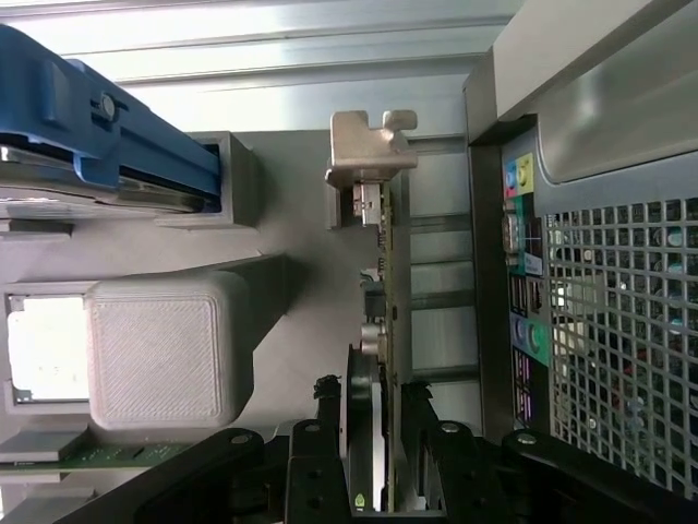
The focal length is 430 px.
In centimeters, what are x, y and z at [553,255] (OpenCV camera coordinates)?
(7.7, -0.4, 16.1)

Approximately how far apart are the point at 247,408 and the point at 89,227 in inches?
4.78

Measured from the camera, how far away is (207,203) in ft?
0.575

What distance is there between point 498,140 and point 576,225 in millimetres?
65

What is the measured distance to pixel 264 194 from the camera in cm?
21.4

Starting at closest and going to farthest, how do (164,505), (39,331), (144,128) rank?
(164,505), (144,128), (39,331)

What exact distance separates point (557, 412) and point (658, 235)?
3.52 inches

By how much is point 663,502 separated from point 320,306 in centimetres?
16.1

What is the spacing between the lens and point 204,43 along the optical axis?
8.51 inches

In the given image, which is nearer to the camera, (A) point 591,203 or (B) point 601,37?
(B) point 601,37

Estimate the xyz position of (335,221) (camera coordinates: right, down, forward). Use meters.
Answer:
(-0.005, -0.019, 0.177)

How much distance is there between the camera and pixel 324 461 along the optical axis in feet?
0.285

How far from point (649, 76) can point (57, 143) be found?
154mm

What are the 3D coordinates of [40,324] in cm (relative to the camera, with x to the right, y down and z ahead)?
(-14.7, 2.7, 20.4)

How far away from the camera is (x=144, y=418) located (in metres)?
0.079

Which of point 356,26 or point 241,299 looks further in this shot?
point 356,26

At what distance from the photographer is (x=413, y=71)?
21.6 cm

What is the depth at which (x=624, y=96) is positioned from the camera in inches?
5.46

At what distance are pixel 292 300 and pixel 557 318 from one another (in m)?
0.121

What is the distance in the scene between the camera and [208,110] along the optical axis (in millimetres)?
219

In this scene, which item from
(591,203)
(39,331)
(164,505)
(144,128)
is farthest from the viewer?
(39,331)

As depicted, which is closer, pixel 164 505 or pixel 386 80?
pixel 164 505

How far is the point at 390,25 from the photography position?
214mm
